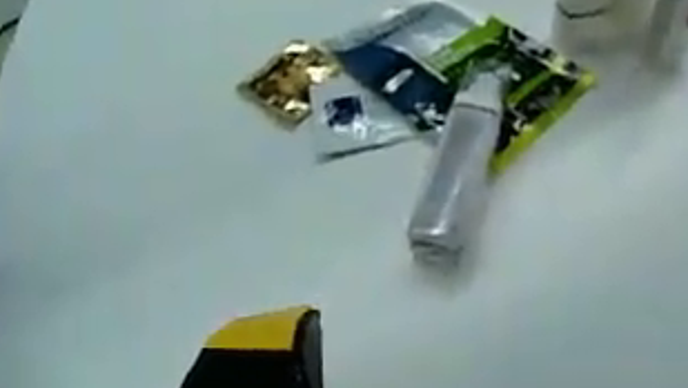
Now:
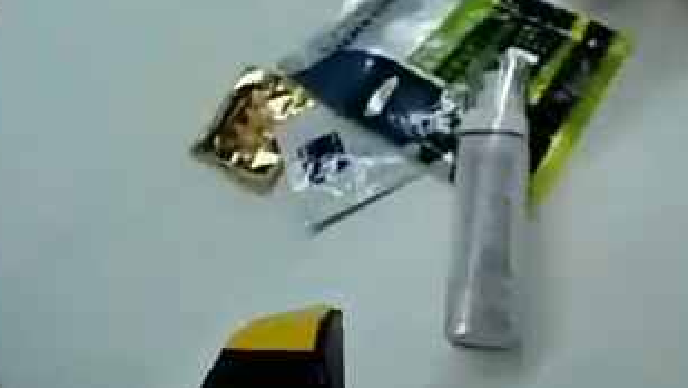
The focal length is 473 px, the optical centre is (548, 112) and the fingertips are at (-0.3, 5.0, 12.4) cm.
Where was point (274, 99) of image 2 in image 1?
[314, 66]
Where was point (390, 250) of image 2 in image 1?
[381, 185]
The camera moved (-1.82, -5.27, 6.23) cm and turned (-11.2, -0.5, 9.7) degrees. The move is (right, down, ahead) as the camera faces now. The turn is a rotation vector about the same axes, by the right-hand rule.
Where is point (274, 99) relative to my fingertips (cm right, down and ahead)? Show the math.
Same point in image 1: (314, 66)
Lens distortion: large, but it has little effect on this depth
With the camera's turn undone = (314, 66) rotated by (11.2, 0.5, -9.7) degrees = (300, 12)
Shift in y = 12 - 99 = -87 px
Pixels from centre = 12 - 112 = -100 px
Depth = (focal length * move down - pixels from centre * move ahead) / shift = (473 * (-5.27) - (-100) * 6.23) / (-87) = (-2492.71 - (-623)) / (-87) = -1869.71 / (-87) = 21.5 cm
Right of the camera: about -14.1 cm
Down from the camera: about -0.7 cm
From the fingertips = (right, down, depth) - fingertips = (-14.1, -0.7, 21.5) - (-0.3, 5.0, 12.4) = (-13.8, -5.7, 9.1) cm
Would closing now pinch that exact spot? no
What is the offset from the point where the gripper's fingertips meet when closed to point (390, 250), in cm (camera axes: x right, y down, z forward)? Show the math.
Same point in image 1: (381, 185)
Lens distortion: large, but it has little effect on this depth
With the camera's turn undone = (381, 185) rotated by (11.2, 0.5, -9.7) degrees = (395, 118)
Shift in y = 118 - 250 = -132 px
Pixels from centre = 118 - 112 = 6 px
Depth = (focal length * move down - pixels from centre * move ahead) / shift = (473 * (-5.27) - 6 * 6.23) / (-132) = (-2492.71 - 37.38) / (-132) = -2530.09 / (-132) = 19.2 cm
Right of the camera: about -6.9 cm
Down from the camera: about 6.0 cm
From the fingertips = (right, down, depth) - fingertips = (-6.9, 6.0, 19.2) - (-0.3, 5.0, 12.4) = (-6.6, 1.0, 6.8) cm
Would closing now pinch that exact spot? no
